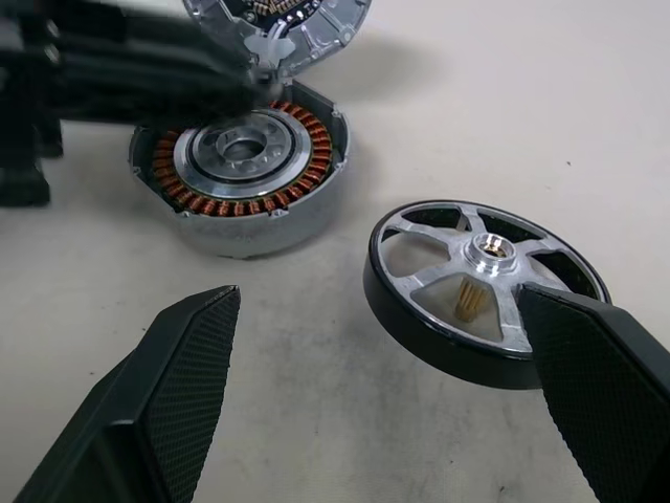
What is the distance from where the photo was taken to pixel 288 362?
145 millimetres

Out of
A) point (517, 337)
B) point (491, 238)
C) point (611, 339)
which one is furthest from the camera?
point (491, 238)

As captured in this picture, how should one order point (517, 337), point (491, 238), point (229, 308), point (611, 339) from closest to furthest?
point (611, 339) < point (229, 308) < point (517, 337) < point (491, 238)

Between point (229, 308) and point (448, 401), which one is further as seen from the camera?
point (448, 401)

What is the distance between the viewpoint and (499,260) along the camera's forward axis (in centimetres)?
13.4

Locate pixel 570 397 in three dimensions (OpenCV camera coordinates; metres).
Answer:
(0.046, 0.028, 0.079)

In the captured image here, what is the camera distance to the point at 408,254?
0.550 feet

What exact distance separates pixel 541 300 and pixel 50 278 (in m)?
0.171

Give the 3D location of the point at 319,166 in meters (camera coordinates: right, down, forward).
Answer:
(-0.004, -0.035, 0.170)

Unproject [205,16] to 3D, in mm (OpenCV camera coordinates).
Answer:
(-55, -103, 179)

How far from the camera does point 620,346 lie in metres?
0.066

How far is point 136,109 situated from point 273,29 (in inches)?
3.15

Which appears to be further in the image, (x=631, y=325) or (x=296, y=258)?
(x=296, y=258)

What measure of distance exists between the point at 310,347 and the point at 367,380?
2.3 cm

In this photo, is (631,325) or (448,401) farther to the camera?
(448,401)

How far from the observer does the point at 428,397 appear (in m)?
0.139

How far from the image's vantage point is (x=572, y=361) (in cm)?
7.8

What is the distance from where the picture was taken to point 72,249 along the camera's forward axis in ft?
0.549

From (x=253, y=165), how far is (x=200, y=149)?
2.4 centimetres

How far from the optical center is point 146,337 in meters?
0.070

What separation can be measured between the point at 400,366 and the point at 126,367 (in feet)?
0.330

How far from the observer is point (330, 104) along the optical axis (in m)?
0.181
